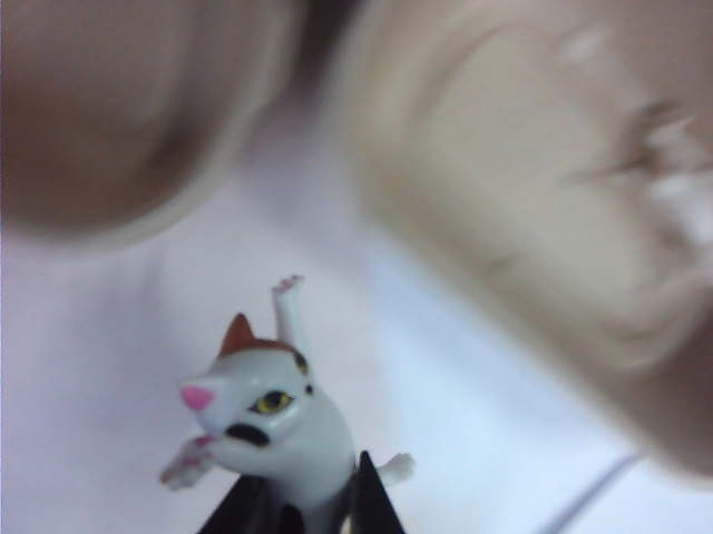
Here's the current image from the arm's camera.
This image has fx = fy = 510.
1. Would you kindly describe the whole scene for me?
A small white cat figurine with orange and black patches is at the bottom of the view, held at the tips of a dark gripper. Behind it, out of focus, are two beige containers on a pale surface, one at the upper left and one at the right. The container on the right has some blurry white and dark items in it.
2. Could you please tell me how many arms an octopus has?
An octopus has eight arms.
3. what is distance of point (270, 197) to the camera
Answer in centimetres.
17.2
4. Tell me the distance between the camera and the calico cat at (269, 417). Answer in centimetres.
8.0
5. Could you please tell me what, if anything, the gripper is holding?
A small toy cat figurine
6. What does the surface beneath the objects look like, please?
It is a plain, pale surface that looks whitish with a slight pink and blue tint.
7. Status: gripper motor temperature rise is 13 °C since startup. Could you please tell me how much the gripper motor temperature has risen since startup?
The gripper motor temperature has risen by 13 °C since startup.
